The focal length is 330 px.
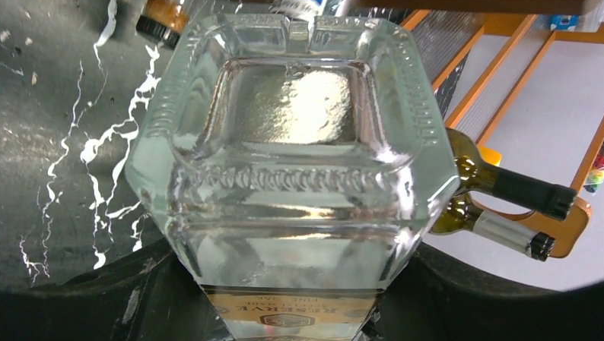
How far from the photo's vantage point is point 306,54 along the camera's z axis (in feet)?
0.281

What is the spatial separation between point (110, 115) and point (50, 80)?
1.84 inches

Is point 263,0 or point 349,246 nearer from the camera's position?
point 349,246

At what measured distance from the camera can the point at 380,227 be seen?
0.061 metres

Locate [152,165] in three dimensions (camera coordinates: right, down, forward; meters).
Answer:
(-0.029, -0.001, 0.063)

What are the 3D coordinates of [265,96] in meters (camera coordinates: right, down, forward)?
(-0.009, -0.018, 0.077)

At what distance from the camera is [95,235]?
28.8 cm

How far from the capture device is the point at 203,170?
0.206ft

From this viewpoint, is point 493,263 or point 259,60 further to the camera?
point 493,263

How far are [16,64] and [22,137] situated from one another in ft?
0.164

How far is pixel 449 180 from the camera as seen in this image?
6.2 centimetres

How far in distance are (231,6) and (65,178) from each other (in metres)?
0.208

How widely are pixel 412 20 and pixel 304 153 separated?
526 mm

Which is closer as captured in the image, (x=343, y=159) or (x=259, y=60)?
(x=343, y=159)

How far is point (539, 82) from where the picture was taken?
28.93 inches

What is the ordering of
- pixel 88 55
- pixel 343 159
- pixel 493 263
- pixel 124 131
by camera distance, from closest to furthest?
pixel 343 159
pixel 88 55
pixel 124 131
pixel 493 263

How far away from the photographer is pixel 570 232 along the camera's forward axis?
13.68 inches

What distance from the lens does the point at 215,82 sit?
7.9cm

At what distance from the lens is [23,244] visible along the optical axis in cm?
25.1

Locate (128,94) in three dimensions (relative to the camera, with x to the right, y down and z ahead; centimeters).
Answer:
(-14.3, -6.3, 26.9)

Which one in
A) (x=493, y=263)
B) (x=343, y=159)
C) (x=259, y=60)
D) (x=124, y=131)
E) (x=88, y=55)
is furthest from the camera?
(x=493, y=263)

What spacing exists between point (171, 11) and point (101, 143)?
0.416 ft

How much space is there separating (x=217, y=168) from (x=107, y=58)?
0.800ft
